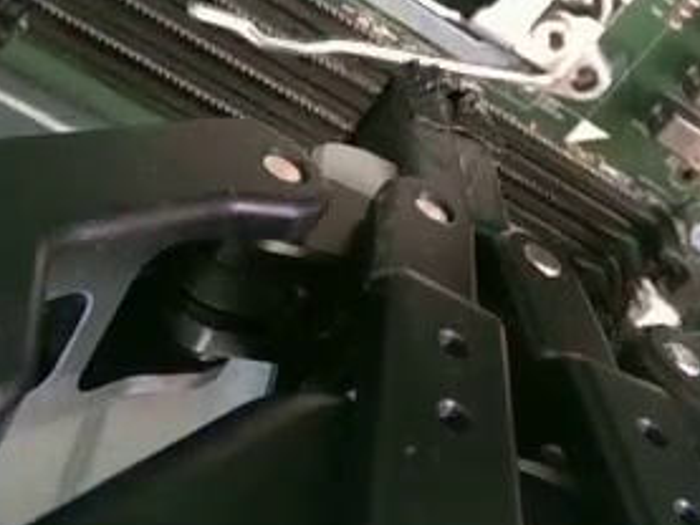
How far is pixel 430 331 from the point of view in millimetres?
93

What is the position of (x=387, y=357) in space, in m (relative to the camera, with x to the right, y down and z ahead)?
(0.003, 0.008, 0.086)

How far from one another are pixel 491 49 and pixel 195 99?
0.195 ft

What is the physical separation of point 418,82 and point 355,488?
9.0cm

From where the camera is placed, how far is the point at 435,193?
4.91 inches

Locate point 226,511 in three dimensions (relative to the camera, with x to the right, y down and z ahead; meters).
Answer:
(-0.009, 0.018, 0.073)

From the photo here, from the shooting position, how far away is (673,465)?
9.1cm

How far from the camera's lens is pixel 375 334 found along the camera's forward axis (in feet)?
0.302

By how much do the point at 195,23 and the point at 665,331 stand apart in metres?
0.109

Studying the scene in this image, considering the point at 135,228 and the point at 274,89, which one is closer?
the point at 135,228

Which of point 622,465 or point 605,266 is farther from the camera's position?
point 605,266

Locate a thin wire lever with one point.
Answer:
(355,49)

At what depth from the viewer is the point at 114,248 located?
9.1 centimetres

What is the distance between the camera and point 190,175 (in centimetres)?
10.1

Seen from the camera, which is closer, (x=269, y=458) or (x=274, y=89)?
(x=269, y=458)

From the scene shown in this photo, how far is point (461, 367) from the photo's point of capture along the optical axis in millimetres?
90

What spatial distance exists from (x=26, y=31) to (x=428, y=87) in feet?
0.277

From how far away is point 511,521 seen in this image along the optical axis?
75 millimetres
